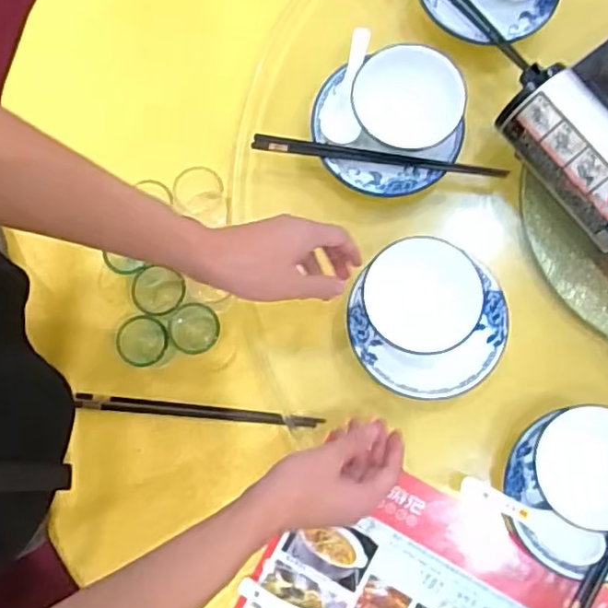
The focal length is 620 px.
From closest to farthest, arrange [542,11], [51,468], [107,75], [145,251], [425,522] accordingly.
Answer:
[145,251] → [51,468] → [425,522] → [542,11] → [107,75]

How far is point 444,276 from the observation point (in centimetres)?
62.5

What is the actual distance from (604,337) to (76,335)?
1.877 feet

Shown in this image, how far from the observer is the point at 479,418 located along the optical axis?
667 mm

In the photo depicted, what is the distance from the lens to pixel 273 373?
676mm

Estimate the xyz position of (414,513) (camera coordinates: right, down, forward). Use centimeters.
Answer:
(11.4, 21.8, 64.5)

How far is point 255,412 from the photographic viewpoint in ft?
2.20

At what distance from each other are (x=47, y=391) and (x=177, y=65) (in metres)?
0.45

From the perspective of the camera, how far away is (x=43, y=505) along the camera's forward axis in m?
0.56

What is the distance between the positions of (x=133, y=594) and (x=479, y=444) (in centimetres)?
38.2

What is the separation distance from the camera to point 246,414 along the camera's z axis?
67.0 centimetres

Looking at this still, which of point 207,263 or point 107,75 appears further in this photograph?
point 107,75

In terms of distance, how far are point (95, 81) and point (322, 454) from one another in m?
0.55

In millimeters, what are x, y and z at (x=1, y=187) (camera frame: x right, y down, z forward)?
(-190, -73, 394)

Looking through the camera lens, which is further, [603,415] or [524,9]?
[524,9]

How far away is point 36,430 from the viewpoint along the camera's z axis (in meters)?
0.56

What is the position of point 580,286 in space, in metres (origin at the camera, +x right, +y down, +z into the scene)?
(0.300, -0.019, 0.675)

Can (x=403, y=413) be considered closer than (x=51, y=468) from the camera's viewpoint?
No

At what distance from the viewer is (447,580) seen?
2.070 ft

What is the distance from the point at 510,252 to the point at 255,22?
45.9 cm

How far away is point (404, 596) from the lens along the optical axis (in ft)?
2.08

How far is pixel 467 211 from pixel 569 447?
272 mm

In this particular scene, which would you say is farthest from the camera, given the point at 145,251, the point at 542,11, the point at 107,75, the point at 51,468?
the point at 107,75
